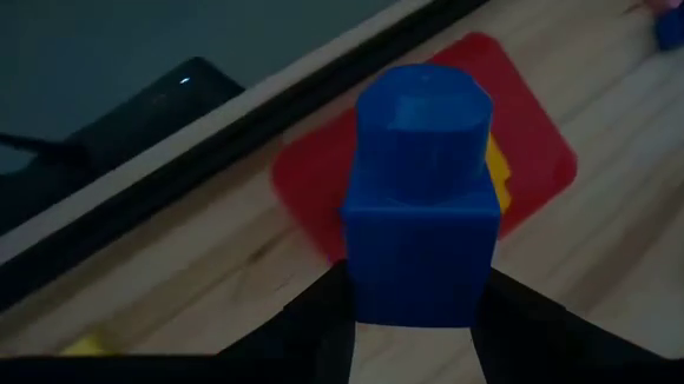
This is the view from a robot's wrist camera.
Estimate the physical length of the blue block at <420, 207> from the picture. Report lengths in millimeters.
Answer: 60
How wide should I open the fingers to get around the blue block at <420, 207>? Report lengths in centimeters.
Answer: 3.0
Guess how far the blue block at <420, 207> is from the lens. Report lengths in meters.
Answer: 0.075
